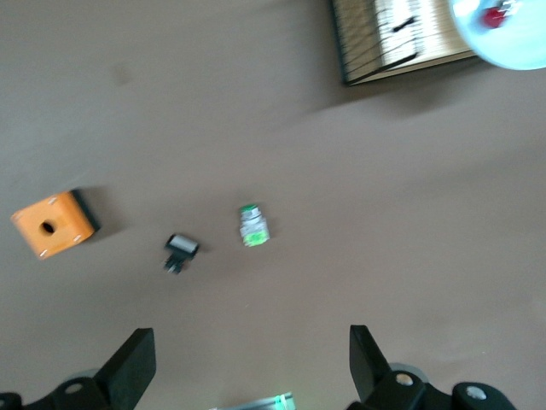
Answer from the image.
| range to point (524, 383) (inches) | 27.1 |
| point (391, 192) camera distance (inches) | 22.3 |
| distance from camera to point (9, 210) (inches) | 21.1 |
